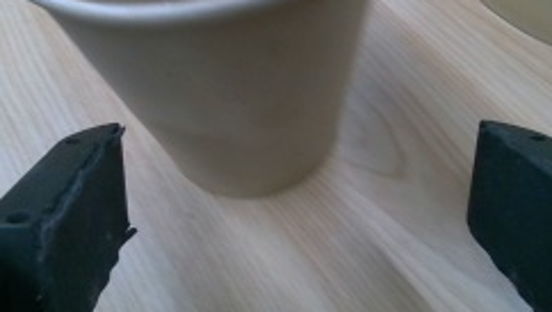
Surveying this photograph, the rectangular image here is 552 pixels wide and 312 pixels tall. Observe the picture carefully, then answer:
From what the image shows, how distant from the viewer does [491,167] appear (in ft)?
0.304

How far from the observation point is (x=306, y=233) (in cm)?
13.3

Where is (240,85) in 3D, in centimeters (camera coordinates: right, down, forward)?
(-0.6, -1.2, 8.1)

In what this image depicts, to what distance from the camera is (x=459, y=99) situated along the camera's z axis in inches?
5.87

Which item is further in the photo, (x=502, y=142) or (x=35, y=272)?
(x=502, y=142)

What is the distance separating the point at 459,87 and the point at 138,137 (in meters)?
0.099

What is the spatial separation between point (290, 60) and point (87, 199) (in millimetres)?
39

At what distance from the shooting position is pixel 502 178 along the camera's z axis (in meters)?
0.089

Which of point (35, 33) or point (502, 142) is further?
point (35, 33)

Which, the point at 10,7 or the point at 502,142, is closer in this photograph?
the point at 502,142

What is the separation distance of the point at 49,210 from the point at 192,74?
0.094 ft

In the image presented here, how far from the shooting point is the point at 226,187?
13.1cm

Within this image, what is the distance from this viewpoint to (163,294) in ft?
0.420

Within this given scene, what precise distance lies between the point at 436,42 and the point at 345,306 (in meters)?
0.088

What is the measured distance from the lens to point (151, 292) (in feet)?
0.421

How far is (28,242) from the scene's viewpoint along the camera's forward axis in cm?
6.3

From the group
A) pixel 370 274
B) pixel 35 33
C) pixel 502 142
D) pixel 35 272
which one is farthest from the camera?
pixel 35 33

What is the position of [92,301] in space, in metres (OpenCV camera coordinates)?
(-0.029, 0.023, 0.080)

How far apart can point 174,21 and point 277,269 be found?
82 mm

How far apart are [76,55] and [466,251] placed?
136mm

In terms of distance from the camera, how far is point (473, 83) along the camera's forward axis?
15.1cm

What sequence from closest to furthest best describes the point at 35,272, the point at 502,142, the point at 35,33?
the point at 35,272 < the point at 502,142 < the point at 35,33

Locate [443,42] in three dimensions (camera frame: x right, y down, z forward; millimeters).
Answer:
(54, -37, 159)
